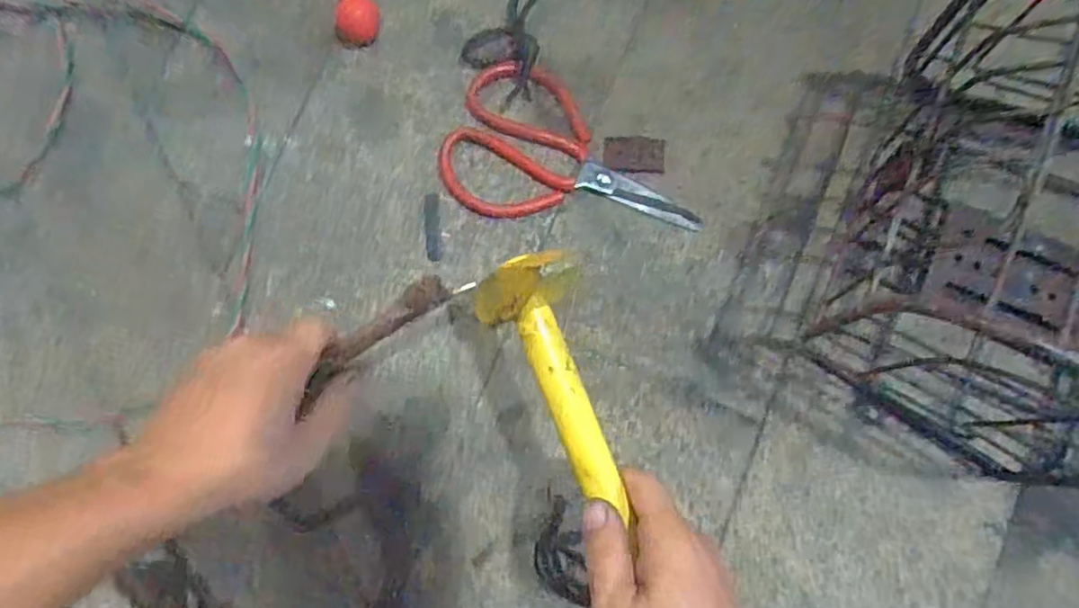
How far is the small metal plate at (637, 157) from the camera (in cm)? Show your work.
Opposite edges: (602, 152), (664, 155)
Physical span: about 4.6 cm
Apparent span = sqrt((664 - 602)^2 + (155 - 152)^2) = 62 px
Focal length: about 680 px
Distance from the camera = focal length * physical span / apparent span = 680 * 4.6 / 62 = 50.5 cm
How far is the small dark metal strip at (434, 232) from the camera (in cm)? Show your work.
Opposite edges: (431, 192), (435, 262)
Physical span: about 5.0 cm
Apparent span = sqrt((435 - 431)^2 + (262 - 192)^2) = 70 px
Distance from the camera = focal length * physical span / apparent span = 680 * 5.0 / 70 = 48.6 cm
